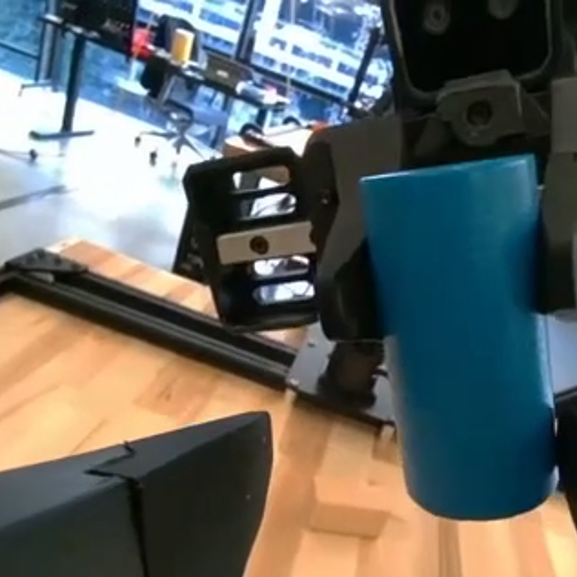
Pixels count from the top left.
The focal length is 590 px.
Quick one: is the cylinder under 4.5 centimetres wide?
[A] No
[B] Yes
[B] Yes

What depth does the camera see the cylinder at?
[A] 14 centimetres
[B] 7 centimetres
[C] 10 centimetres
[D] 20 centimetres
[C] 10 centimetres

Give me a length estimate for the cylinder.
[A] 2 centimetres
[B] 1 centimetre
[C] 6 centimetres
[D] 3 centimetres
[C] 6 centimetres

